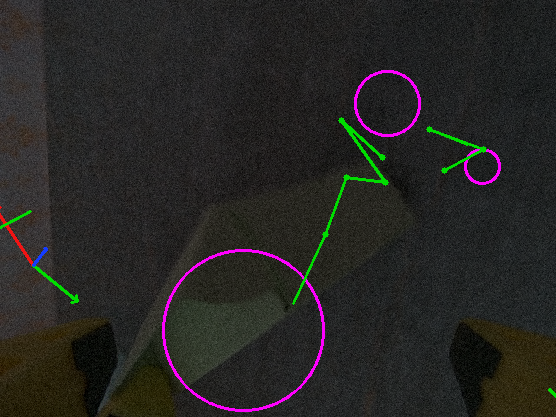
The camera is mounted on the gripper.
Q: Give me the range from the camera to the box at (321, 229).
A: 134 millimetres
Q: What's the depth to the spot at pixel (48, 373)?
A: 68 millimetres
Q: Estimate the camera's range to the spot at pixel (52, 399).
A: 70 millimetres
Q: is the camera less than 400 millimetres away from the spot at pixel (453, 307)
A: yes
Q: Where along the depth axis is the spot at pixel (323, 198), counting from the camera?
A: 145 millimetres
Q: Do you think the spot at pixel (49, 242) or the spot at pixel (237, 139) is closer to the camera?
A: the spot at pixel (237, 139)
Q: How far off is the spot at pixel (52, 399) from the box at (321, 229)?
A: 95 millimetres
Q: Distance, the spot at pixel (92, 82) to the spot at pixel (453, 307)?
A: 397 millimetres
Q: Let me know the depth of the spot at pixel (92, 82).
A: 364 millimetres
